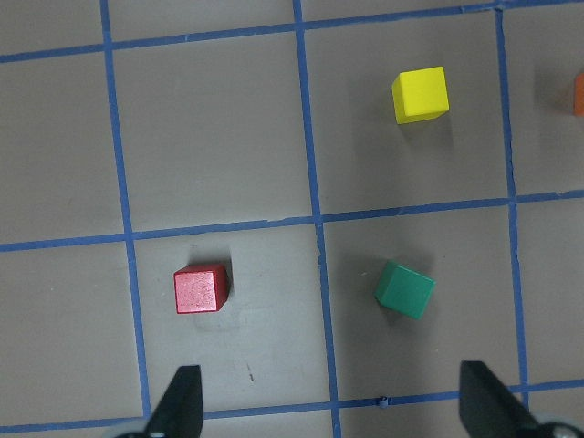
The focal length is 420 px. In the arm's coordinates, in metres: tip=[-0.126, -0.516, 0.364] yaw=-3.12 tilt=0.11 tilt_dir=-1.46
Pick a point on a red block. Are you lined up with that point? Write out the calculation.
Red block: pixel (202, 285)
Going straight down, the gripper lands at: (310, 264)
Offset right in the picture: about -0.124 m
Offset up in the picture: about -0.016 m
Picture right, in the arm's axes = (cos(yaw), sin(yaw)) = (cos(-3.12), sin(-3.12)) = (-1.000, -0.022)
Picture up, in the arm's axes = (-sin(yaw), cos(yaw)) = (0.022, -1.000)
Move = offset right * picture right + offset up * picture up = -0.124 * (-1.000, -0.022) + (-0.016) * (0.022, -1.000) = (0.124, 0.019) m
Goal = tip + move = (-0.126, -0.516) + (0.124, 0.019) = (-0.002, -0.497) m
Length of the move = sqrt(0.124^2 + 0.019^2) = 0.125 m
Lined up (within 0.02 m)? 0.125 >= 0.02, so no
